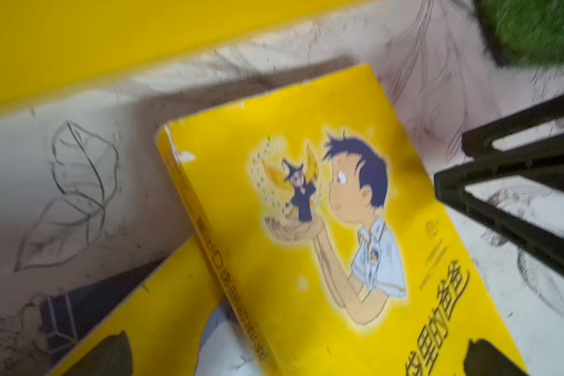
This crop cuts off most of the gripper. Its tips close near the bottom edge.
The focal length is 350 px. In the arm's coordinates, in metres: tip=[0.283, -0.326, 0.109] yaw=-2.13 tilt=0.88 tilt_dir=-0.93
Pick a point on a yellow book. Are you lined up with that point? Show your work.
Yellow book: pixel (340, 262)
Going straight down, the gripper lands at: (232, 336)
Gap right in the image: about 0.050 m
Gap up in the image: about 0.029 m
Image right, in the arm's axes = (cos(yaw), sin(yaw)) = (cos(-2.13), sin(-2.13)) = (-0.531, -0.848)
Image up, in the arm's axes = (-sin(yaw), cos(yaw)) = (0.848, -0.531)
Move = gap right * image right + gap up * image up = 0.050 * (-0.531, -0.848) + 0.029 * (0.848, -0.531) = (-0.002, -0.058) m
Target = tip + move = (0.283, -0.326) + (-0.002, -0.058) = (0.281, -0.384) m
Distance to move = sqrt((-0.002)^2 + (-0.058)^2) = 0.058 m
Lined up (within 0.02 m)? 0.058 >= 0.02, so no
